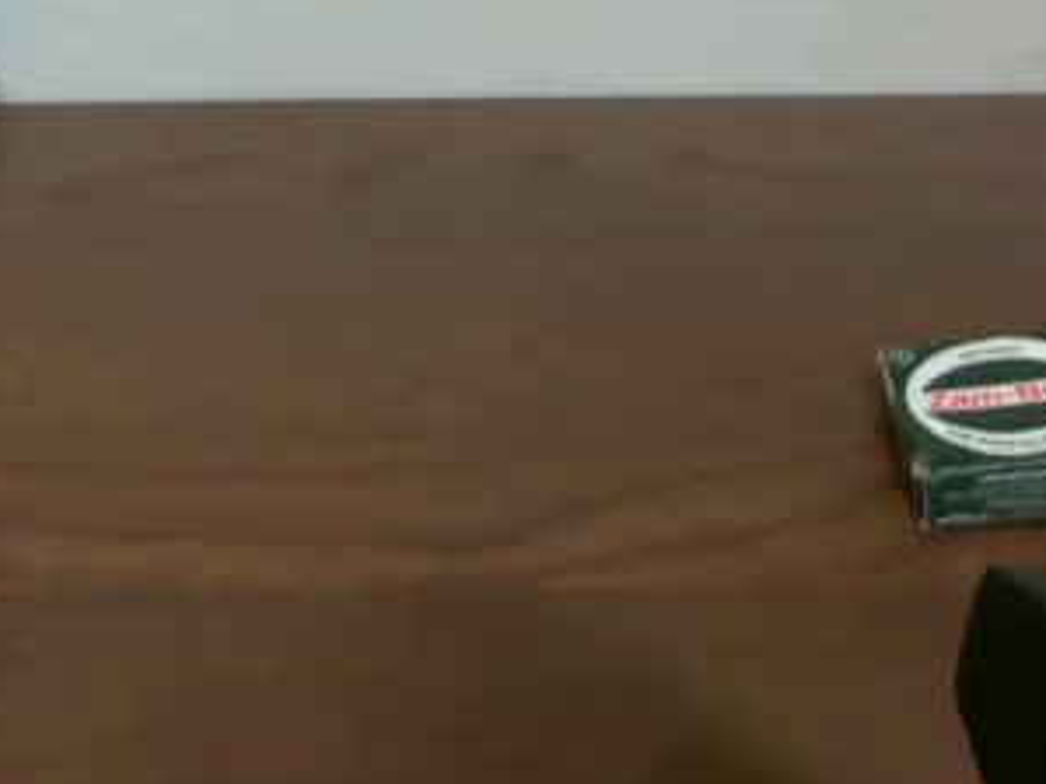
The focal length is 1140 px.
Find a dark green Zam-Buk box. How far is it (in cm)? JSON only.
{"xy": [1026, 449], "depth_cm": 32.9}
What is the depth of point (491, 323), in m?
0.435
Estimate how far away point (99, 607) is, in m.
0.318
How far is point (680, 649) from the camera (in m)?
0.302
